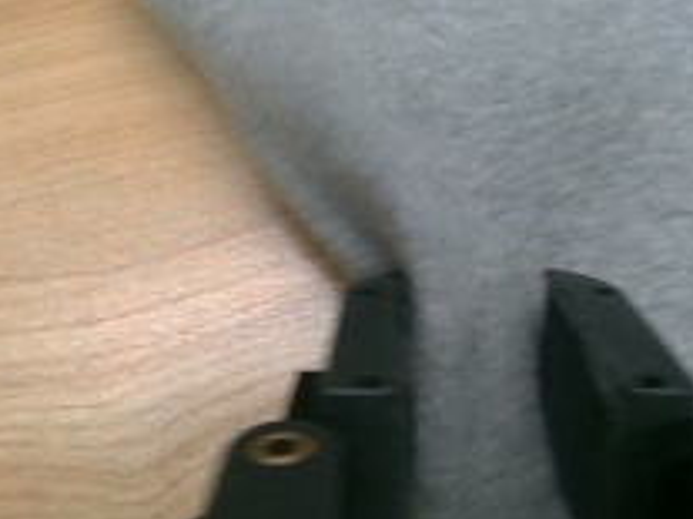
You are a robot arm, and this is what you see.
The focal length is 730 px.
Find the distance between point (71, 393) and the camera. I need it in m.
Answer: approximately 0.115 meters
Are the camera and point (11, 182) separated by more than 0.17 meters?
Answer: no
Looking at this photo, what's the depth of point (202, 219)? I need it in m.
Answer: approximately 0.125 meters
